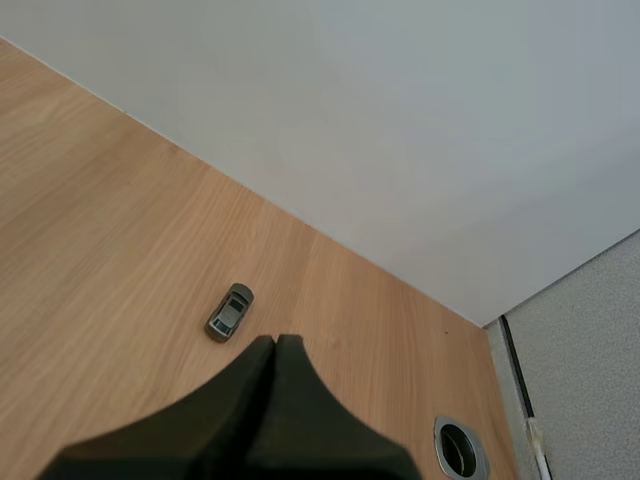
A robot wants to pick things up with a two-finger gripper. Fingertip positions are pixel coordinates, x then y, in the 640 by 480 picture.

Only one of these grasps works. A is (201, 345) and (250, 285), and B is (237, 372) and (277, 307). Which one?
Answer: A

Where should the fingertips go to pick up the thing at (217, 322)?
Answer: [[208, 299], [249, 326]]

